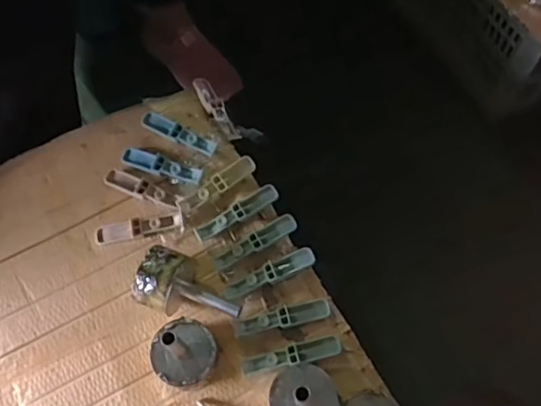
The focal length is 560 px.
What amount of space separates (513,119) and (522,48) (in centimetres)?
18.0

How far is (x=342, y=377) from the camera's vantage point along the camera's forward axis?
572 mm

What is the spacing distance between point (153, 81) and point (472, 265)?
105.7cm

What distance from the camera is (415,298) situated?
1.080 metres

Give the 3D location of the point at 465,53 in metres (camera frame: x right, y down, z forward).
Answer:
(0.423, -0.325, 1.209)

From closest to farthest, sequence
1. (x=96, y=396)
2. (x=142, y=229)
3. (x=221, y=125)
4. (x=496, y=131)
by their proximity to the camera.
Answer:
(x=96, y=396)
(x=142, y=229)
(x=221, y=125)
(x=496, y=131)

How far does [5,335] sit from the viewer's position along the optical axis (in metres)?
0.586

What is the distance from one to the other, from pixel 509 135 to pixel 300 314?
2.840 ft

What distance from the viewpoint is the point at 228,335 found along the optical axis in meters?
0.576

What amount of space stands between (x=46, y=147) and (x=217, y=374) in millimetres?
349

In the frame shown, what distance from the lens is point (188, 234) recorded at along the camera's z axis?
62.2 cm

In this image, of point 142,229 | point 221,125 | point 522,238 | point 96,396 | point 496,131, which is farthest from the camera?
point 522,238

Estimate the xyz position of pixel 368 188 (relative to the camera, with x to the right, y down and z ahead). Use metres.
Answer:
(0.203, -0.031, 1.153)

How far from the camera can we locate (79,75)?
3.525ft

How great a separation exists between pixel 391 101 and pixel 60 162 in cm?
96.9

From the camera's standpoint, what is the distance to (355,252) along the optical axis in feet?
3.795

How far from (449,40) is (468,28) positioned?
0.219 feet

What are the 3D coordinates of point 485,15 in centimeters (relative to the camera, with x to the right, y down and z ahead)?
(42.9, -37.4, 111.4)

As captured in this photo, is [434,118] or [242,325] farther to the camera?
[434,118]

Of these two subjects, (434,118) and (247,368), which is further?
(434,118)

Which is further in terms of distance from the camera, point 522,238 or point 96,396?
point 522,238

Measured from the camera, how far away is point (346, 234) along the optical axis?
3.834ft

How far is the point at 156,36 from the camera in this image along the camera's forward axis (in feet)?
3.423
